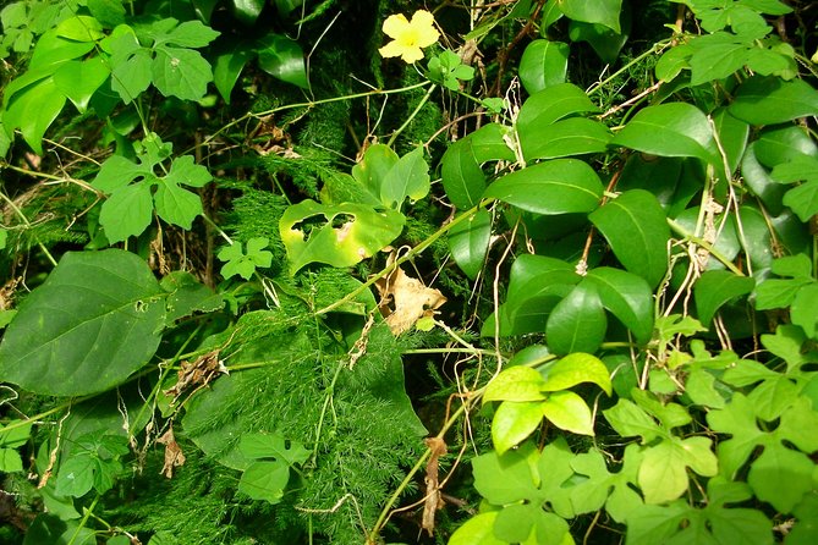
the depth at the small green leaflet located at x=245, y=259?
I'd estimate 57.2 centimeters.
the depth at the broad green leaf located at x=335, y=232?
I'd estimate 56.7 centimeters.
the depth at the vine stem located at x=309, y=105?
I'd estimate 61.5 centimeters.
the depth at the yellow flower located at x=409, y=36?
I'd estimate 58.2 centimeters.
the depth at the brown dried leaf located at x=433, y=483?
I'd estimate 53.0 centimeters.
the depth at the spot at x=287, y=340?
I'd estimate 56.0 centimeters.
